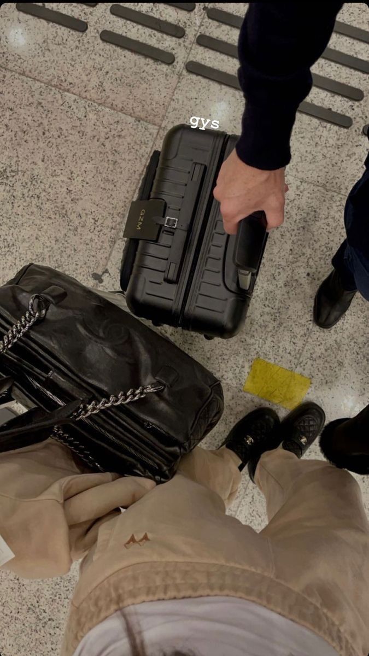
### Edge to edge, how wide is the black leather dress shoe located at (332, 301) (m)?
0.12 m

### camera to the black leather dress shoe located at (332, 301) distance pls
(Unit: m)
2.05 m

